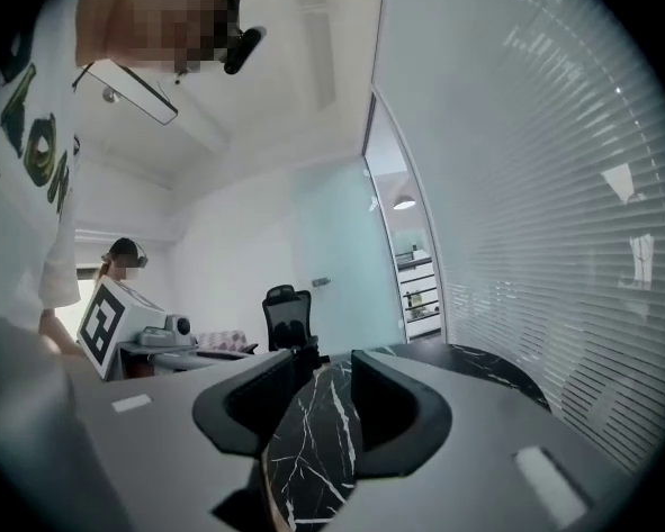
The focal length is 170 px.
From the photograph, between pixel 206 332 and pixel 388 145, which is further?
pixel 206 332

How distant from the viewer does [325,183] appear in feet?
6.07

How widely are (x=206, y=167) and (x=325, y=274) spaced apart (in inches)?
96.00

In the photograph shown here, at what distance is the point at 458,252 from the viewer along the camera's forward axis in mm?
697

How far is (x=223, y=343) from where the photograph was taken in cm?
113.5

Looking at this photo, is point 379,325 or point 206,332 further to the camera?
point 206,332

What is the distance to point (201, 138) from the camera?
1574 millimetres

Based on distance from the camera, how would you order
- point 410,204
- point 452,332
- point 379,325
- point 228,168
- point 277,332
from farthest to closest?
point 410,204
point 228,168
point 379,325
point 277,332
point 452,332

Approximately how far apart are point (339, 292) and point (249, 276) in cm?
110.1

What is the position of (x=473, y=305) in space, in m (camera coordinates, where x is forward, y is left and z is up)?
(0.641, -0.643, -0.177)

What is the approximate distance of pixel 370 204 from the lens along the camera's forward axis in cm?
182.1

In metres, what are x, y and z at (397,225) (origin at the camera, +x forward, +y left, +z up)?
(2.848, -1.146, 0.712)

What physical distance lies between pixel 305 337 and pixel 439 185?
1.56 metres

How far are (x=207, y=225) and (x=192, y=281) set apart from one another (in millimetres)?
831

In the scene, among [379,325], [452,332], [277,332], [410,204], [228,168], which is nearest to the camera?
[452,332]

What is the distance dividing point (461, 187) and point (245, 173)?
7.684 feet

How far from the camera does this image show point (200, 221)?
1985mm

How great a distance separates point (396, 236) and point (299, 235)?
1.64 m

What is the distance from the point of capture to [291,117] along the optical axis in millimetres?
1918

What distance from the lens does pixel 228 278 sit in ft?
6.40

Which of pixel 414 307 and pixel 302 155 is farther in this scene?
pixel 414 307

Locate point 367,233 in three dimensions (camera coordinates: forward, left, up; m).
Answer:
(1.824, -0.382, 0.357)

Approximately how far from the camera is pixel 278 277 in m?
1.90
